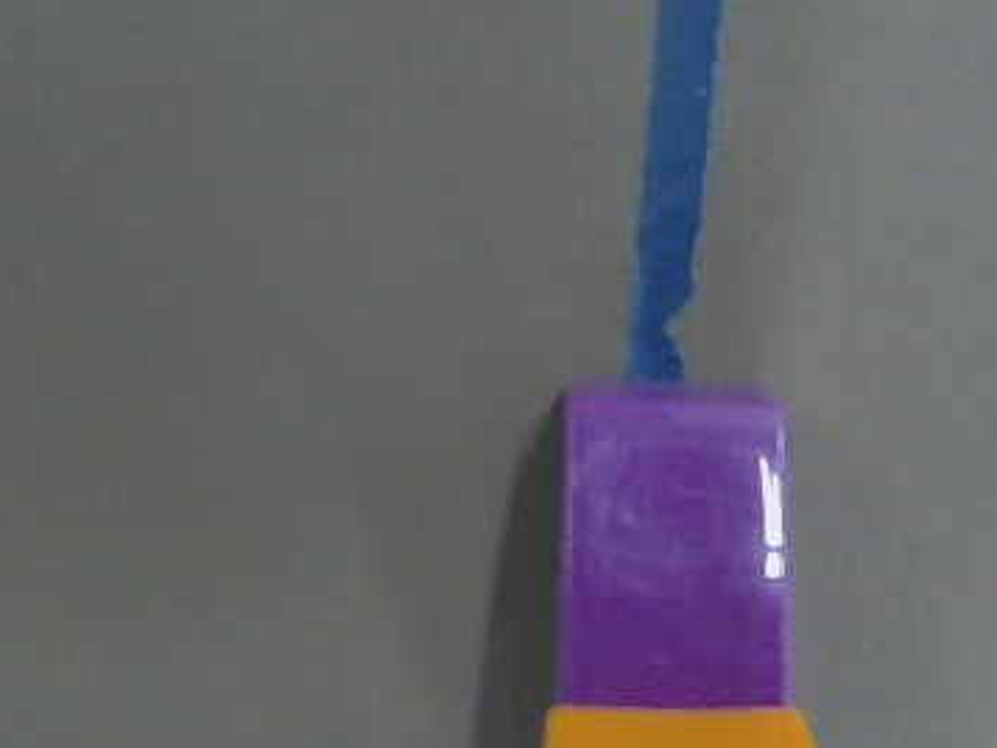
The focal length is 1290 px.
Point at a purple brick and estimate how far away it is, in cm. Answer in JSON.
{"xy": [674, 554], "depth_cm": 17.4}
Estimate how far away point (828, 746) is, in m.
0.207
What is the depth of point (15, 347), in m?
0.201
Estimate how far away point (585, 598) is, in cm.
17.3
